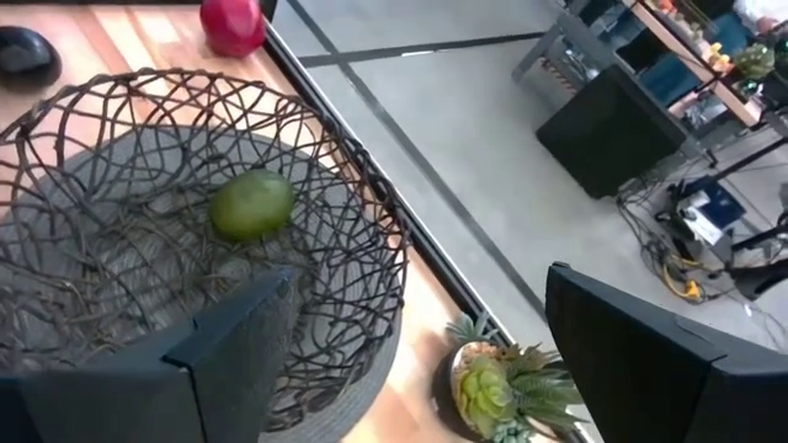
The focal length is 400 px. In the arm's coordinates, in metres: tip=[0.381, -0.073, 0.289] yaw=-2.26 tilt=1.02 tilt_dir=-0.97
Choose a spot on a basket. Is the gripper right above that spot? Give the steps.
Basket: pixel (185, 234)
Going straight down, the gripper lands at: (255, 425)
Error right in the picture ~ -0.098 m
Error up in the picture ~ 0.163 m
Picture right, in the arm's axes = (cos(yaw), sin(yaw)) = (cos(-2.26), sin(-2.26)) = (-0.636, -0.772)
Picture up, in the arm's axes = (-sin(yaw), cos(yaw)) = (0.772, -0.636)
Move = error right * picture right + error up * picture up = -0.098 * (-0.636, -0.772) + 0.163 * (0.772, -0.636) = (0.188, -0.028) m
New position = tip + move = (0.381, -0.073) + (0.188, -0.028) = (0.569, -0.101) m
Length of the move = sqrt(0.188**2 + (-0.028)**2) = 0.190 m
Lined up (within 0.02 m)? 0.190 >= 0.02, so no
